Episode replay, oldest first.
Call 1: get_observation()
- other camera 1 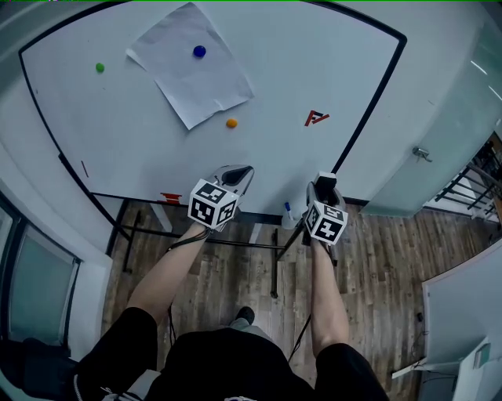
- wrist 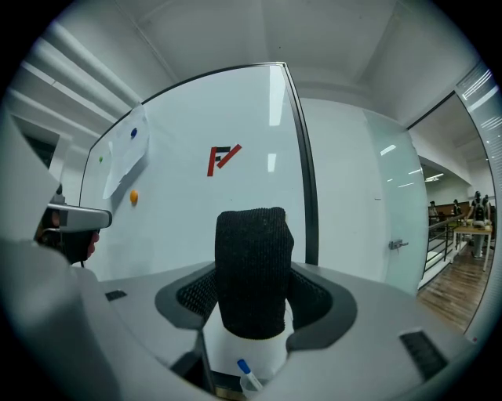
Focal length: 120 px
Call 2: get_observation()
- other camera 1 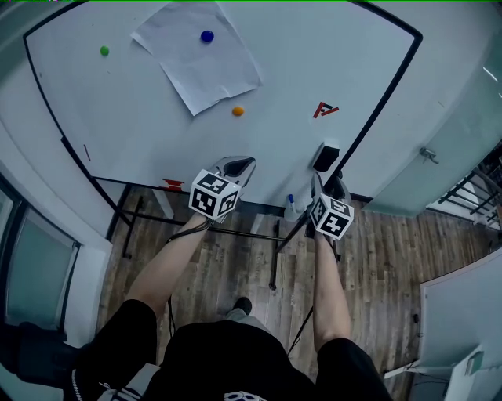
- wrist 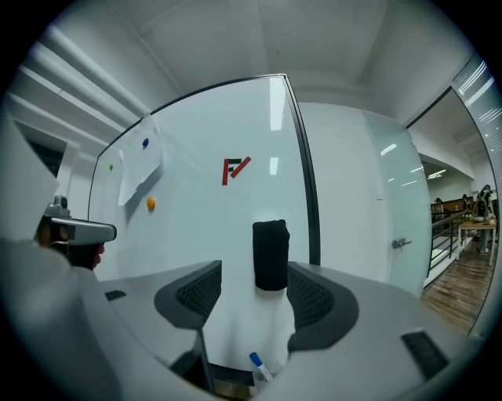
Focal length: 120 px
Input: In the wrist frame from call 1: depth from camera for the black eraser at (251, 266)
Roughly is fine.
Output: Approximately 78mm
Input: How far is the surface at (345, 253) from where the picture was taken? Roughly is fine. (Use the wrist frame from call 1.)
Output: Approximately 758mm
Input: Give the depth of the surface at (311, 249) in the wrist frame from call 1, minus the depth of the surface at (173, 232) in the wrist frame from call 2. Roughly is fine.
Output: -73mm
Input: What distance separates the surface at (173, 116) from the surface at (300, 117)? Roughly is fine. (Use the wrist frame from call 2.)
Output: Approximately 380mm
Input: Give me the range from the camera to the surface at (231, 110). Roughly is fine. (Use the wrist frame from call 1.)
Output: Approximately 208mm
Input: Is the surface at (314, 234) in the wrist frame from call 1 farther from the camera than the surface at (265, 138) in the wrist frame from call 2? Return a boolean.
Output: False
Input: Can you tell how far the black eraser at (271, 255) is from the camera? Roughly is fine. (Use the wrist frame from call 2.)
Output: Approximately 183mm
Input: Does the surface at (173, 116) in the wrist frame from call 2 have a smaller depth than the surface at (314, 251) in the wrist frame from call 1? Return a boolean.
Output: False
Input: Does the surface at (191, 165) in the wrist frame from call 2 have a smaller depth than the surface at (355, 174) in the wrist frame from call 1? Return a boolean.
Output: True
